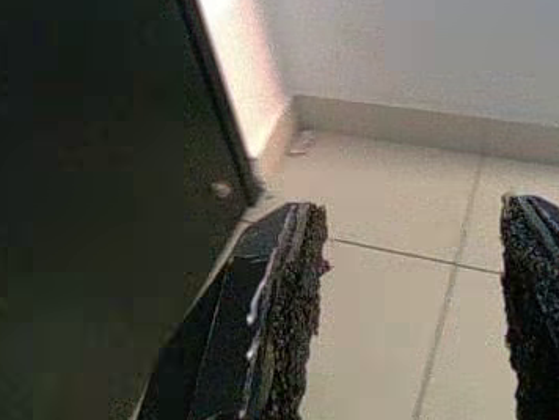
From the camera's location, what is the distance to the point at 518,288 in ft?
0.316

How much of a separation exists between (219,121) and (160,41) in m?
0.181

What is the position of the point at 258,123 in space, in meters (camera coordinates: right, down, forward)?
(-0.035, -0.149, 1.099)

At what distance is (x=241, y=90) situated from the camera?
1035mm

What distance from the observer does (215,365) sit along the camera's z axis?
0.073 m

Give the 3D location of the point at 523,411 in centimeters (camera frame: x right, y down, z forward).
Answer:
(3.5, 2.8, 9.1)

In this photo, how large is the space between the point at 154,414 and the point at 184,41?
0.847 m

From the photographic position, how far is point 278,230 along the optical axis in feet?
0.324

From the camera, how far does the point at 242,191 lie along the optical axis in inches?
42.81

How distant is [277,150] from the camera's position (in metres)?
1.164

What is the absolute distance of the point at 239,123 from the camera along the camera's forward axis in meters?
1.043

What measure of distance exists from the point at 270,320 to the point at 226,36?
0.935m

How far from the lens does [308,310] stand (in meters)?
0.108

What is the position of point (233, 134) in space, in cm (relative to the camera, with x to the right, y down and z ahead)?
(-7.2, -12.1, 102.1)

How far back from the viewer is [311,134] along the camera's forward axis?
1.224 m

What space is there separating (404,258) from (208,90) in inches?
15.78

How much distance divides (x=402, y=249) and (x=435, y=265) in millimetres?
59
